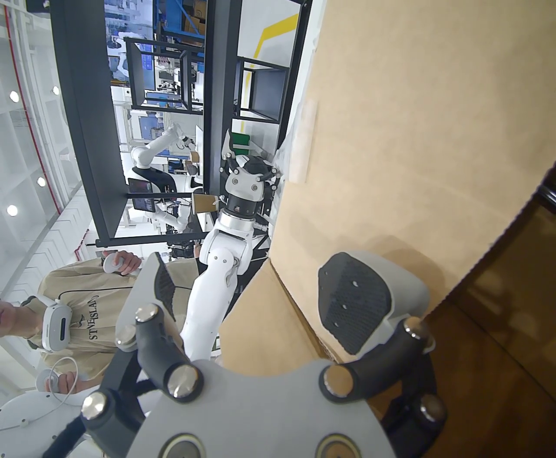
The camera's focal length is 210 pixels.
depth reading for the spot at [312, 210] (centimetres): 12
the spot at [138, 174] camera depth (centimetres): 131
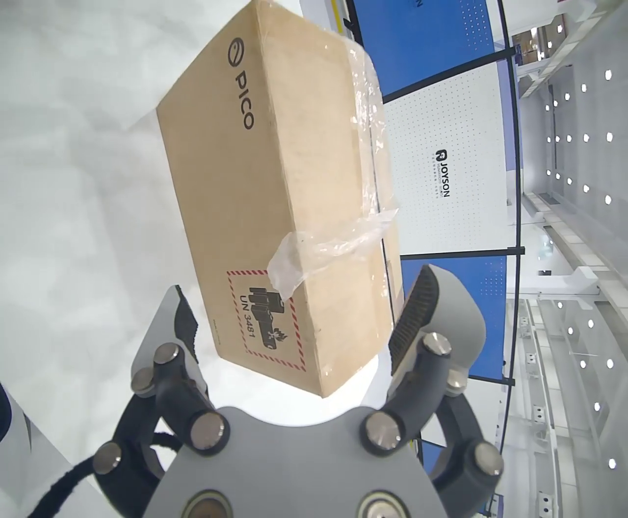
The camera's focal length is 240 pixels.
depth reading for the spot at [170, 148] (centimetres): 25
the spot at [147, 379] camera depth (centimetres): 8
